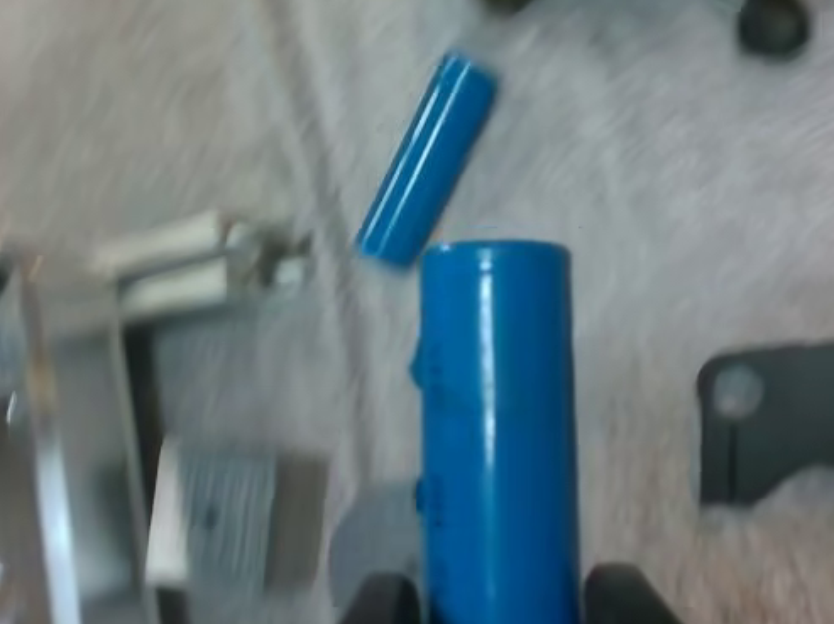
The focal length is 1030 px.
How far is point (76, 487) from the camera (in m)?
0.288
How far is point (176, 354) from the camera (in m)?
0.336
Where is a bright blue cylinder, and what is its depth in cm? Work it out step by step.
Location: (494, 462)
Edges: (419, 480), (575, 476)
Apparent span = sqrt((575 - 419)^2 + (480 - 476)^2) = 156 px
True span ≈ 1.5 cm
Distance = focal length * true span / apparent span = 1030 * 1.5 / 156 = 9.9 cm
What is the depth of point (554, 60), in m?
0.294
